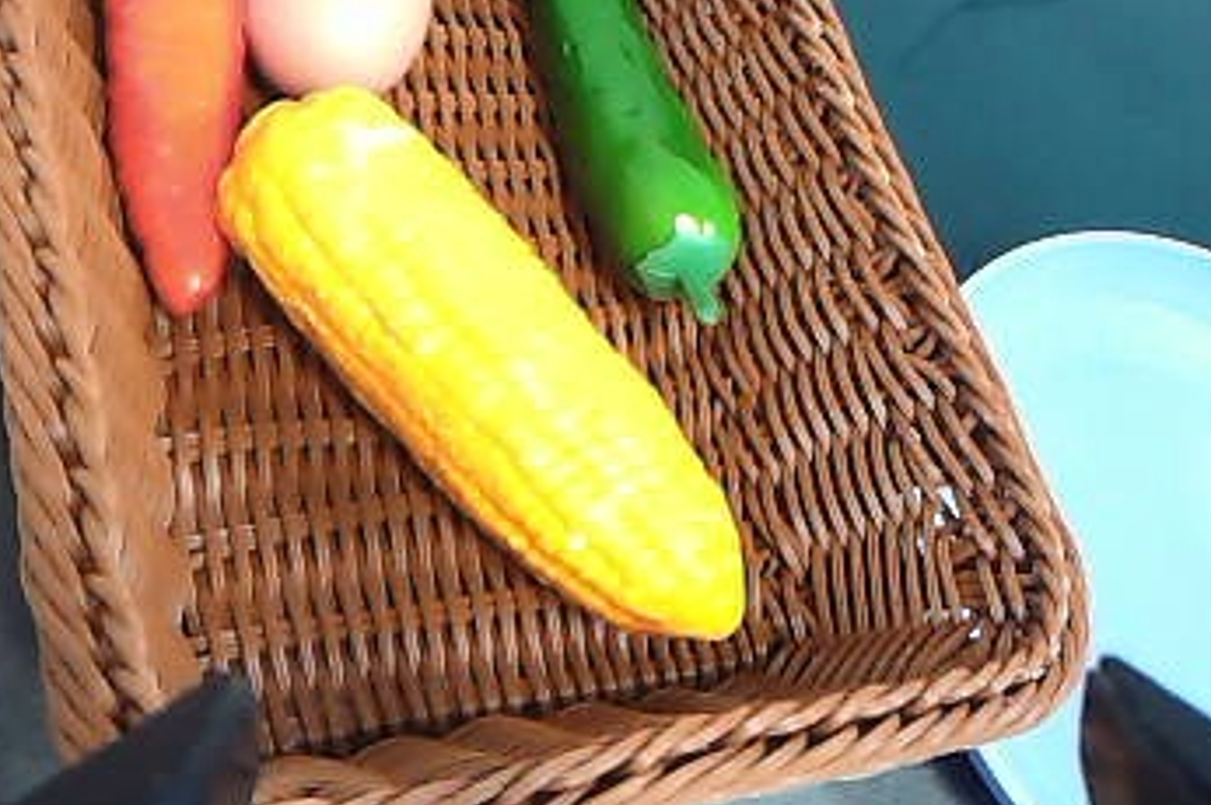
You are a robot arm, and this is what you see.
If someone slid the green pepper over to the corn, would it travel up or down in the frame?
Down.

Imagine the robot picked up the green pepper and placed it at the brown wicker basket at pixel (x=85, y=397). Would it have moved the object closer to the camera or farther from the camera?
Closer.

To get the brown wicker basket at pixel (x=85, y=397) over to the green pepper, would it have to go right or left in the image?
Right.

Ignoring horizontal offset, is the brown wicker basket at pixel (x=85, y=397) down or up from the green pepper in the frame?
Down.

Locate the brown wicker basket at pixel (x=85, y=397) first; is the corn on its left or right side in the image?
Right.

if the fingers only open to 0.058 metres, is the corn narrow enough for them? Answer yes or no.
Yes.

